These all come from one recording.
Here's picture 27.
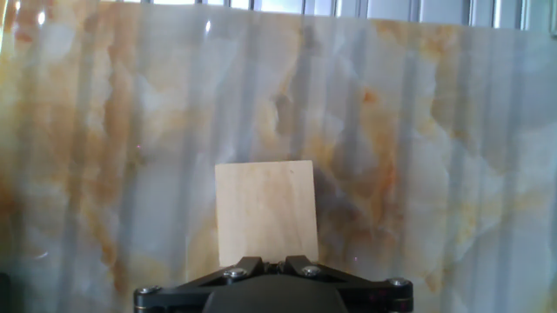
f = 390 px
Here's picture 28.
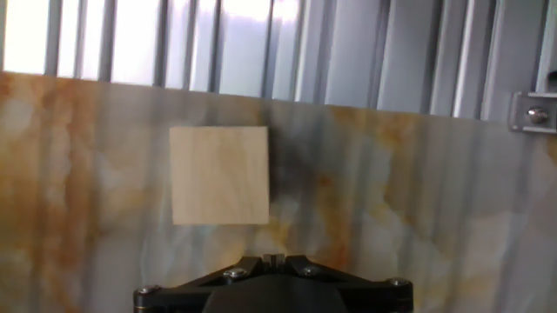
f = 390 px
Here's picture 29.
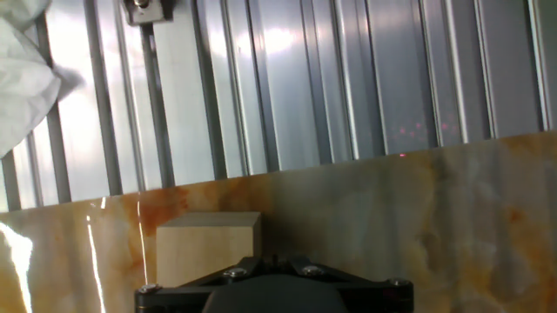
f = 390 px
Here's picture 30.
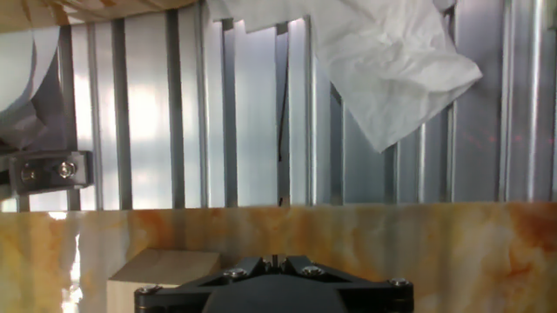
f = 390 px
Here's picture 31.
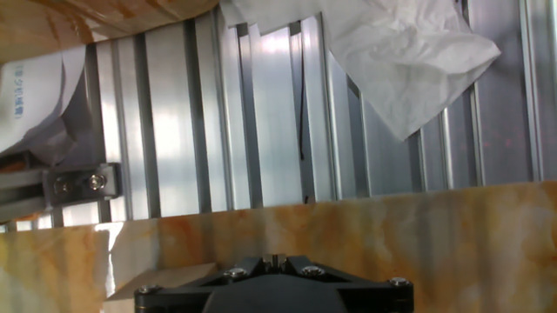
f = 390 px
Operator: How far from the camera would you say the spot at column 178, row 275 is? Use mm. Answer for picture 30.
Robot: 265 mm
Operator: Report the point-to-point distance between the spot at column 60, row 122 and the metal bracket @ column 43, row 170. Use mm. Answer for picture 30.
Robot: 38 mm
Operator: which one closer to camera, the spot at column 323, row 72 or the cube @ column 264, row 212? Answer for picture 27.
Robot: The cube @ column 264, row 212
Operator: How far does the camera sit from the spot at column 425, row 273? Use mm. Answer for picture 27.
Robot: 291 mm
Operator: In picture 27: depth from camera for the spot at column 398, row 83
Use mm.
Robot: 293 mm
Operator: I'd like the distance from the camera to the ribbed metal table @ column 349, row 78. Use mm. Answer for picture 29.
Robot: 291 mm
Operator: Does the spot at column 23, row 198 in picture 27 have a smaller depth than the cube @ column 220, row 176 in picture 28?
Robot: No
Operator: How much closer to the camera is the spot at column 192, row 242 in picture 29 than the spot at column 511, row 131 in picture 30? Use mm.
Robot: 75 mm
